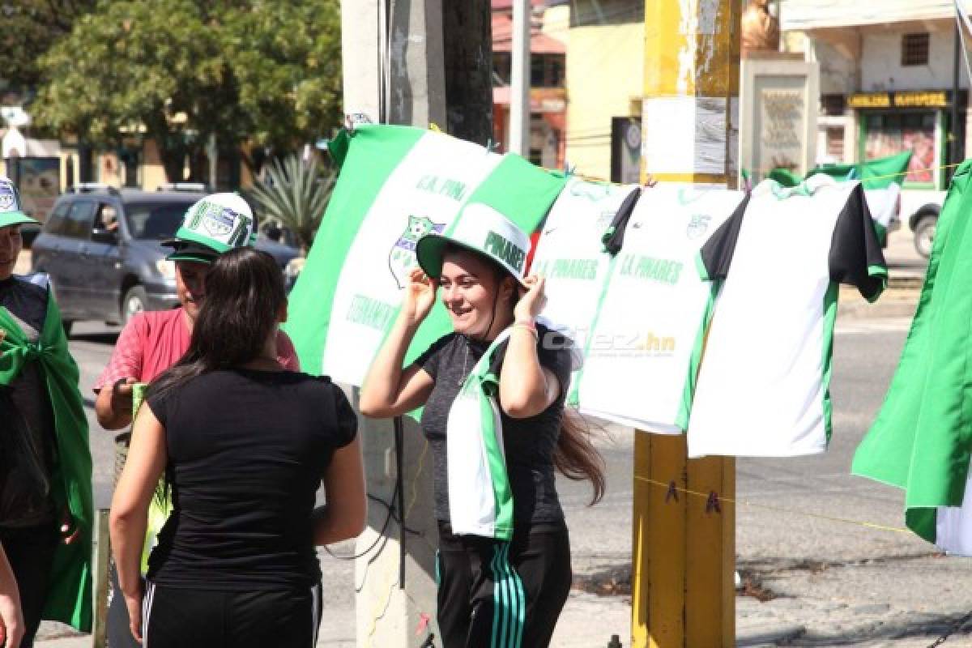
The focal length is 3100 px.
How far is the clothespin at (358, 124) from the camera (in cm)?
1161.8
